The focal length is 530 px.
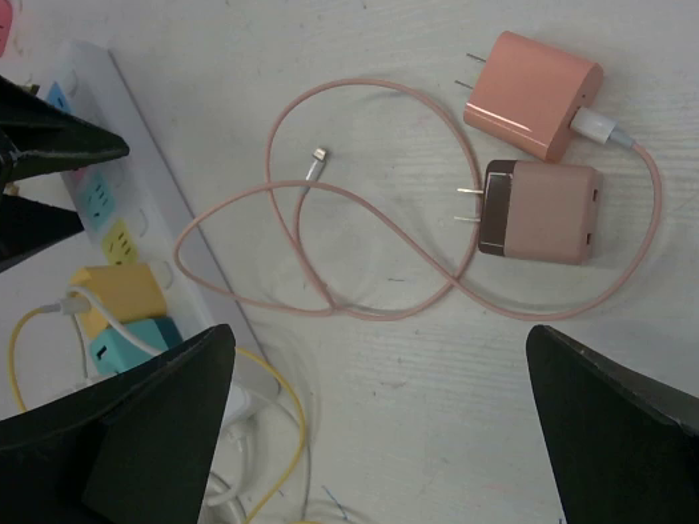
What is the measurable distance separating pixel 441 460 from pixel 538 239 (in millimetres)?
132

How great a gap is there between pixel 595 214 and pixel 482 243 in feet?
0.160

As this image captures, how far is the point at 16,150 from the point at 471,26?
23.7 centimetres

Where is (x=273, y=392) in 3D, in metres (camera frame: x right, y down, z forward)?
(-0.047, 0.082, 0.331)

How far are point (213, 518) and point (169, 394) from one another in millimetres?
323

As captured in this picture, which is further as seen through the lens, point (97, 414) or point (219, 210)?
point (219, 210)

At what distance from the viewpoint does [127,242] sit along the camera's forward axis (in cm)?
36.7

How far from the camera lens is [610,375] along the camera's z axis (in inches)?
3.91

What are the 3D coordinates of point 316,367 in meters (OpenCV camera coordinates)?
(-0.020, 0.063, 0.317)

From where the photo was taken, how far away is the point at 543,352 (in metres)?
0.132

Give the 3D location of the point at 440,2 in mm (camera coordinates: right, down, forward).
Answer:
(45, -127, 256)

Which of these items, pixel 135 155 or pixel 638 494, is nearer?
pixel 638 494

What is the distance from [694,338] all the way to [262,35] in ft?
0.931

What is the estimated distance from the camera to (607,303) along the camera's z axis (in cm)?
22.0

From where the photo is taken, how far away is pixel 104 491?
83 millimetres

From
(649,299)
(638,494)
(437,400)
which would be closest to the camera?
(638,494)

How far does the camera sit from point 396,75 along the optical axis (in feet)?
0.896

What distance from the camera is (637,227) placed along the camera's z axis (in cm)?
21.1

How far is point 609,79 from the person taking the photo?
0.214 metres

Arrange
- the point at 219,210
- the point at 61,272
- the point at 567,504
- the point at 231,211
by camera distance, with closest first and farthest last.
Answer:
1. the point at 567,504
2. the point at 219,210
3. the point at 231,211
4. the point at 61,272

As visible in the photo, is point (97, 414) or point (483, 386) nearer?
point (97, 414)

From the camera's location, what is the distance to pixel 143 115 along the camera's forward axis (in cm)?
39.8
